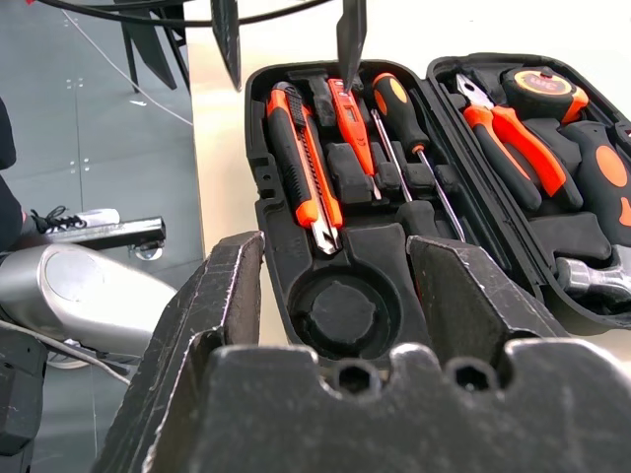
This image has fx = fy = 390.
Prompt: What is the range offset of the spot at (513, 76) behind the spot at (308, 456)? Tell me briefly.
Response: Approximately 28.4 cm.

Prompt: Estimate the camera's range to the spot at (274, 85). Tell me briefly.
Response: About 31.3 cm from the camera.

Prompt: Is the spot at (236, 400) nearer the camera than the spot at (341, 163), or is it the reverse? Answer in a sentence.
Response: The spot at (236, 400) is nearer.

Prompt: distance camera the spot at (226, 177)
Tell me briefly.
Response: 28.0 cm, roughly.

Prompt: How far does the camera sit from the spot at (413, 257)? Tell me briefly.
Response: Looks like 10.1 cm.

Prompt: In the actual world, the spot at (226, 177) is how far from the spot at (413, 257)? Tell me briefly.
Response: Close to 20.5 cm.

